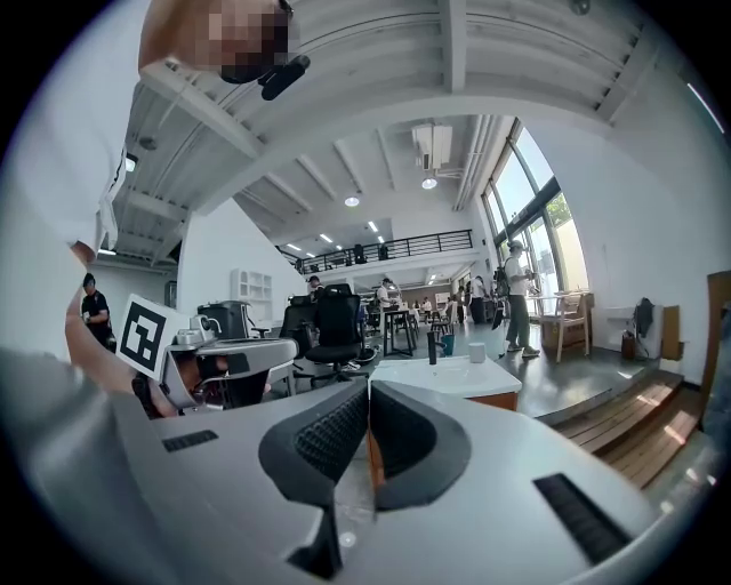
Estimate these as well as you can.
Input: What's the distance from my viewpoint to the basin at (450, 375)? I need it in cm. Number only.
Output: 73
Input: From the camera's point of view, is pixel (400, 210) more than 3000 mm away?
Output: Yes
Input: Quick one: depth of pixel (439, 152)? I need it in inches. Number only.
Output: 176
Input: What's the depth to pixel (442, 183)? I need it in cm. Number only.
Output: 667
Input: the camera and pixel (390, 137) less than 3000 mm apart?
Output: No
